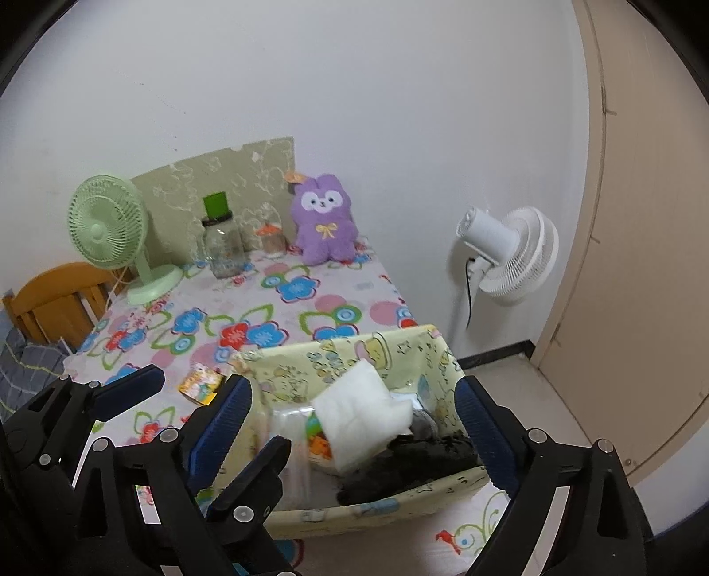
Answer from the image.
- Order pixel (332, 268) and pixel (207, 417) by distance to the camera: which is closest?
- Pixel (207, 417)
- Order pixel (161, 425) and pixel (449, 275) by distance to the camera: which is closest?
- Pixel (161, 425)
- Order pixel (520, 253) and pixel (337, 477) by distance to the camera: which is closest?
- Pixel (337, 477)
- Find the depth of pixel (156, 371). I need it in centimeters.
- ~13.1cm
